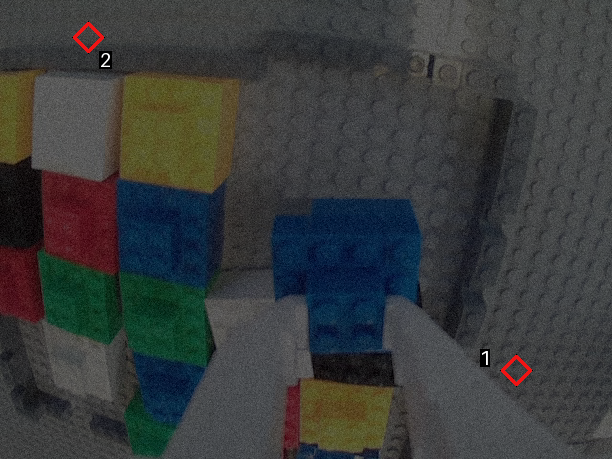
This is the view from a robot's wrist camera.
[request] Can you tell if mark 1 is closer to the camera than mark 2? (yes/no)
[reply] No.
